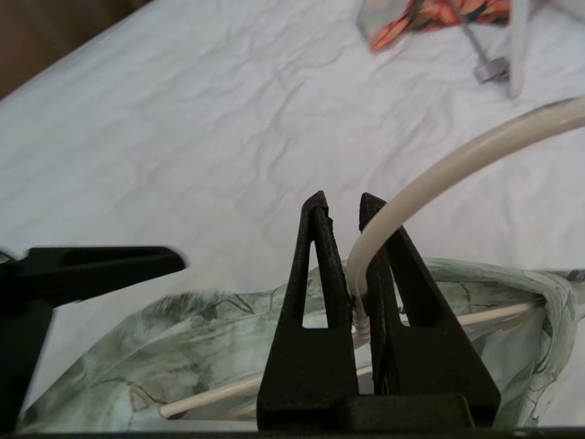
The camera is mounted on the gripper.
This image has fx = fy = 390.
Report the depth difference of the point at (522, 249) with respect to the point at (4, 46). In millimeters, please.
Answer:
-838mm
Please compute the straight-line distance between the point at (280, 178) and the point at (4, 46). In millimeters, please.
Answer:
1266mm
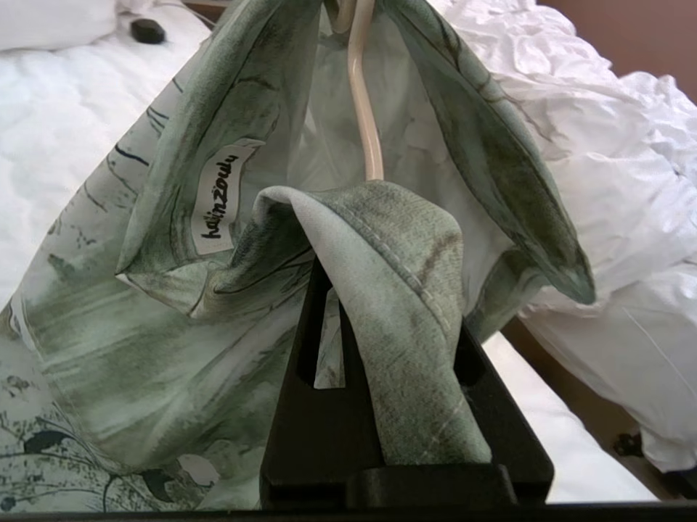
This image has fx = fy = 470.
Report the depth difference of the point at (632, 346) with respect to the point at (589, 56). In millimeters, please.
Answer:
-434mm
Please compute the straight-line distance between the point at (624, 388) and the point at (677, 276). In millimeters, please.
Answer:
244mm
